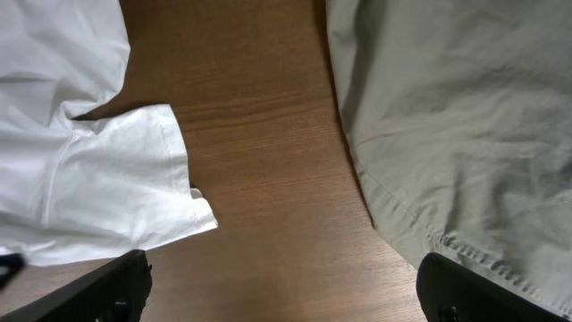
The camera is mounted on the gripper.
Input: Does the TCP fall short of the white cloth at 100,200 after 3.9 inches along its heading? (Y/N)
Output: Y
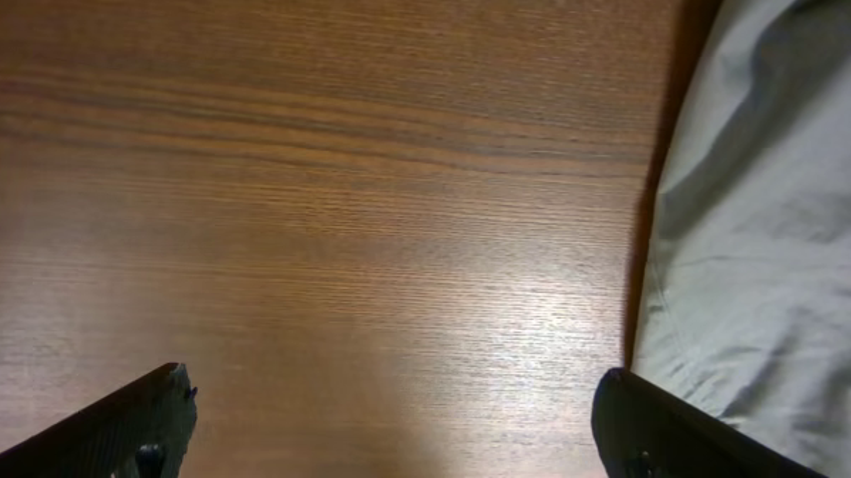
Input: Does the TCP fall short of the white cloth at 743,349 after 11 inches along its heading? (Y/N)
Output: N
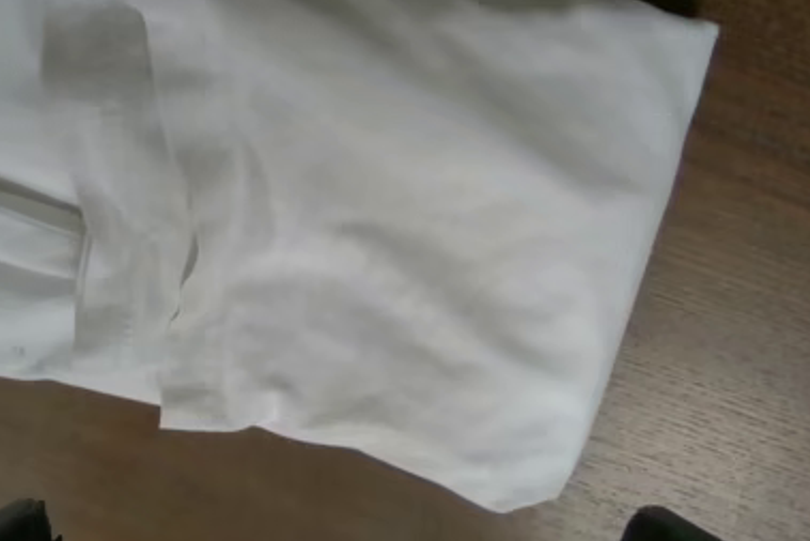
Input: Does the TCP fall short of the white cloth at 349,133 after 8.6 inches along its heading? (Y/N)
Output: N
